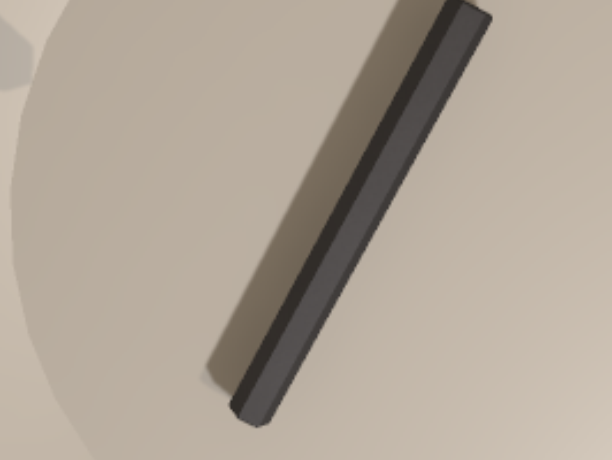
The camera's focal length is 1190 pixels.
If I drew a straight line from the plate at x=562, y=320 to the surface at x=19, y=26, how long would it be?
approx. 9.1 cm
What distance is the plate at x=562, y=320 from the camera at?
approx. 18.1 cm
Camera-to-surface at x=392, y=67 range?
approx. 17.1 cm
